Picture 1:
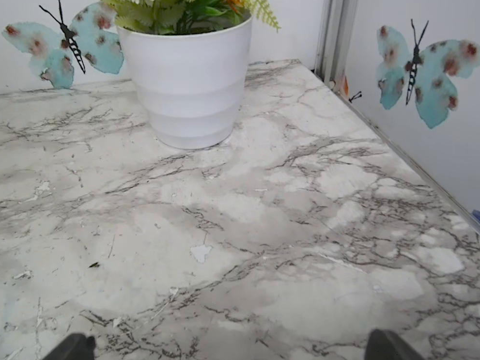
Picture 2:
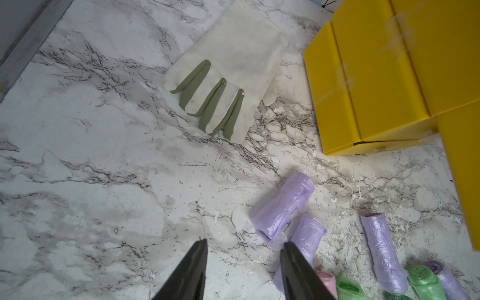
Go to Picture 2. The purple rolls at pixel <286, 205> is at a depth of 227 millimeters.
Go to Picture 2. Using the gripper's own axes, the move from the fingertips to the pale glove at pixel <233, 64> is 15 millimeters left, 84 millimeters up and 255 millimeters forward.
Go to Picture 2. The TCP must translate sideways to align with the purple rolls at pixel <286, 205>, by 59 millimeters right.
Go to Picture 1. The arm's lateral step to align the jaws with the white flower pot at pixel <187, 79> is 32 millimeters left.
